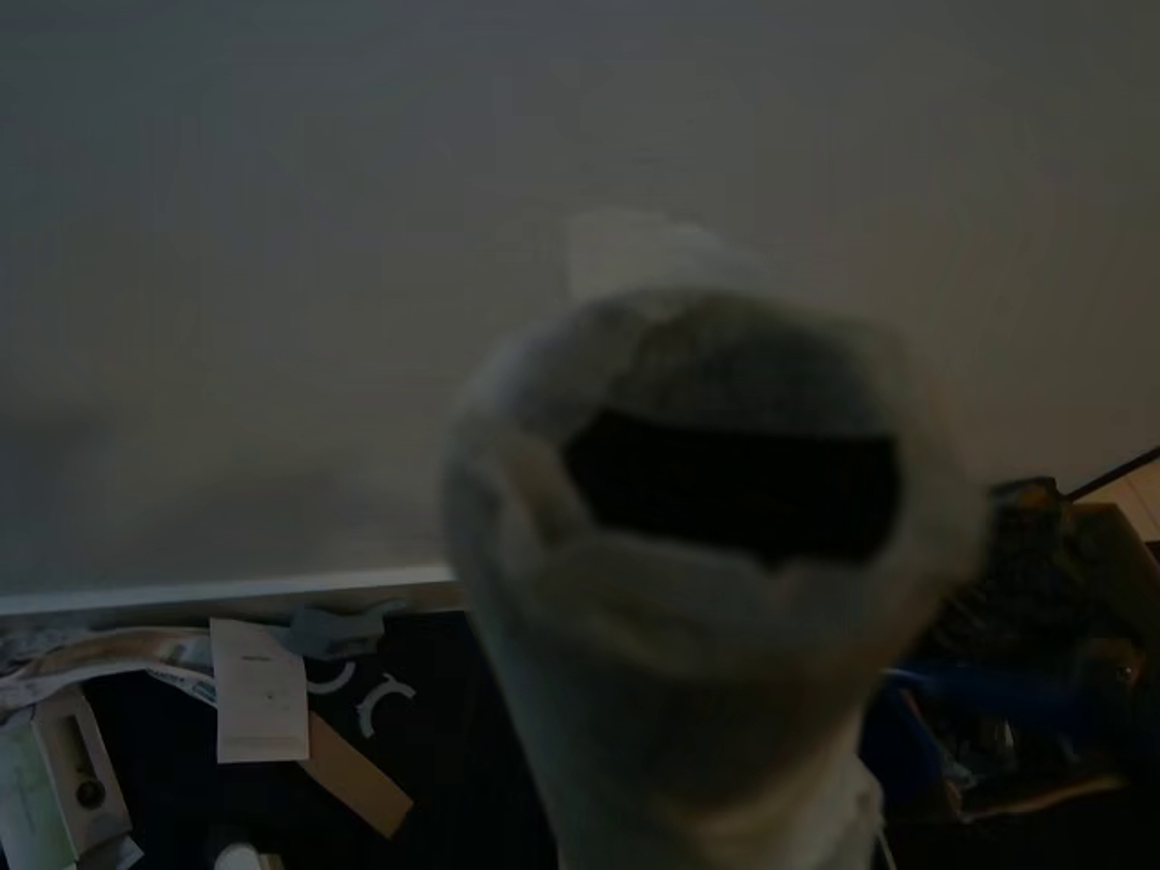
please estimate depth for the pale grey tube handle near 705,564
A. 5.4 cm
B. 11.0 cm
B
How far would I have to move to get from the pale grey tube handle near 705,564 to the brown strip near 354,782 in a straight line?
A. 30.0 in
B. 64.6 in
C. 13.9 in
A
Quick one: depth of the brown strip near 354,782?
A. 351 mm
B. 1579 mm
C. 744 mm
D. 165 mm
C
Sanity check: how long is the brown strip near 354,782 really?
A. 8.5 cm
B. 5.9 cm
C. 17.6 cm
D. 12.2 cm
D
